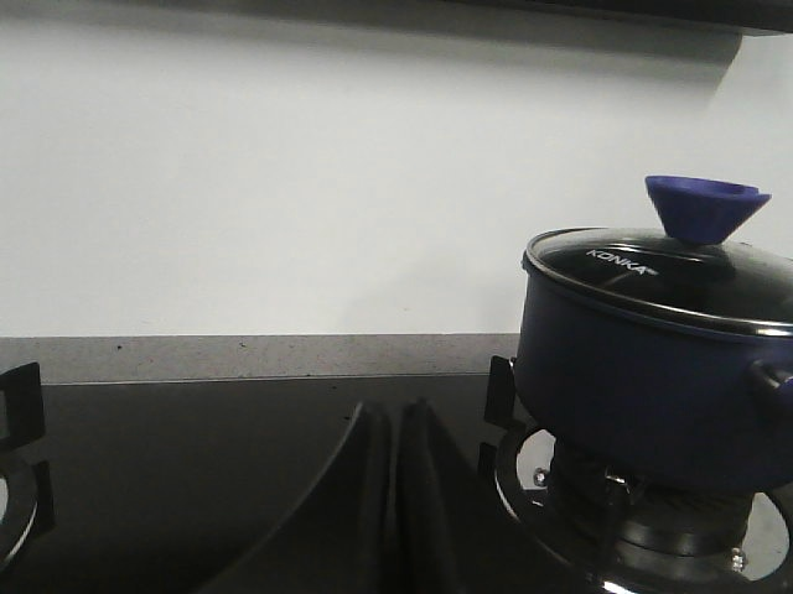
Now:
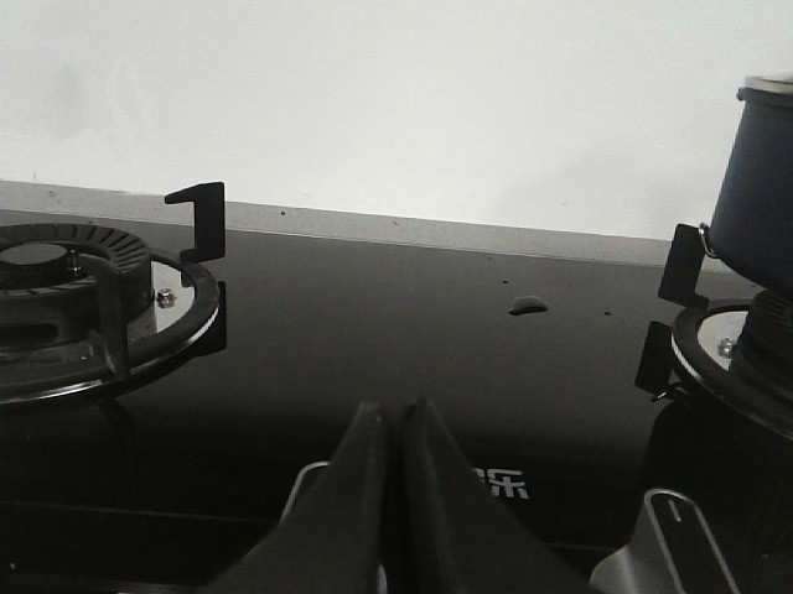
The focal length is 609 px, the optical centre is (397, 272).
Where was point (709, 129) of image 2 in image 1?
[524, 234]
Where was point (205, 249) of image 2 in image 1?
[20, 435]
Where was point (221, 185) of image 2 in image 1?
[33, 365]
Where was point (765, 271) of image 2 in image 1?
[554, 427]
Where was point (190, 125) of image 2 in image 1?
[5, 267]
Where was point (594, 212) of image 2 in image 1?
[433, 313]
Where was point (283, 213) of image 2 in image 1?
[119, 347]
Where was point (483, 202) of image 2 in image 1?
[329, 314]
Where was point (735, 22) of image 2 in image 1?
[534, 143]
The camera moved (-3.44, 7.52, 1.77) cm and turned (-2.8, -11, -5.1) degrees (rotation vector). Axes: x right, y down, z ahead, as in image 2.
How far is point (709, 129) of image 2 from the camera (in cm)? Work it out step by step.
In image 1: (524, 234)
Lens distortion: small
With the camera's turn undone = (524, 234) rotated by (2.8, 11, 5.1) degrees = (658, 218)
Parallax in y = 218 − 129 = 89 px
Pixels from centre = 218 − 272 = -54 px
Depth = (focal length × move down − pixels from centre × move ahead) ÷ parallax = (609 × 7.52 − (-54) × 1.77) ÷ 89 = (4579.68 − (-95.58)) ÷ 89 = 4675.26 ÷ 89 = 52.5 cm
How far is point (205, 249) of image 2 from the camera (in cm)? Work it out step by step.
In image 1: (20, 435)
Lens distortion: small
With the camera's turn undone = (20, 435) rotated by (2.8, 11, 5.1) degrees = (159, 364)
Parallax in y = 364 − 249 = 115 px
Pixels from centre = 364 − 272 = 92 px
Depth = (focal length × move down − pixels from centre × move ahead) ÷ parallax = (609 × 7.52 − 92 × 1.77) ÷ 115 = (4579.68 − 162.84) ÷ 115 = 4416.84 ÷ 115 = 38.4 cm
